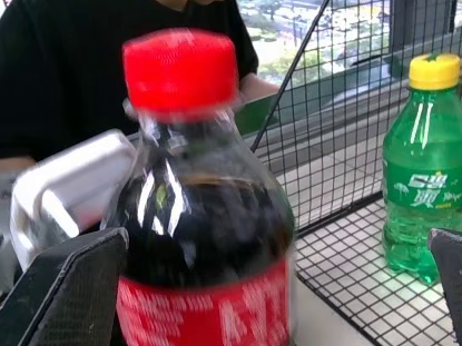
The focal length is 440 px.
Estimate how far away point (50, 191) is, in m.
0.14
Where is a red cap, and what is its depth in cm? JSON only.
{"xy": [180, 71], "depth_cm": 11.7}
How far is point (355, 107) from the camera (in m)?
0.51
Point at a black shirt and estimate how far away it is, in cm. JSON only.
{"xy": [47, 90], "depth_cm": 66.0}
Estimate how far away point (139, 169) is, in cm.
14.1
